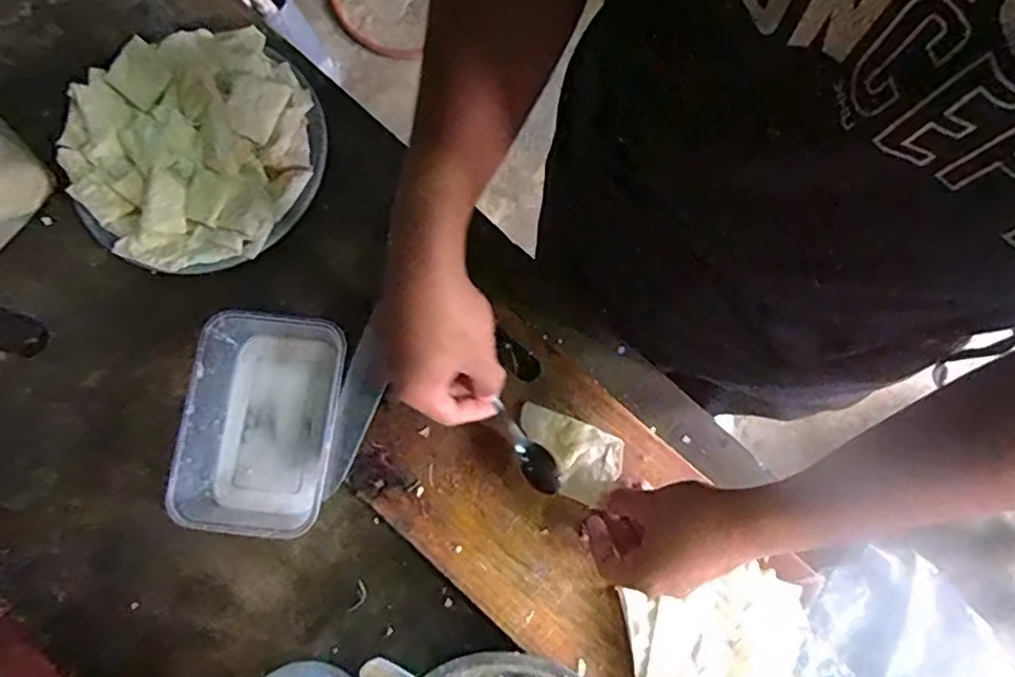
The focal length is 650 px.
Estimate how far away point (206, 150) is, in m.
0.526
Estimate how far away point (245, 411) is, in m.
0.505
